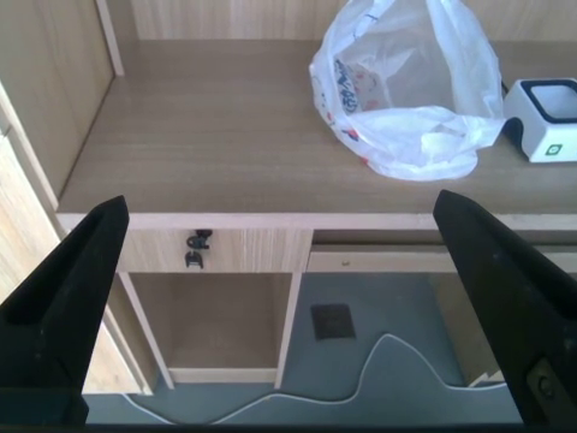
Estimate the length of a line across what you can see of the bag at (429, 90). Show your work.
Real size ≈ 23.4 cm
Edges: (314, 90), (500, 90)
Size in pixels = 500 - 314 = 186 px
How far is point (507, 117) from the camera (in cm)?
57.0
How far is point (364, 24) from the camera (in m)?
0.541
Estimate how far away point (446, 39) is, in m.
0.544
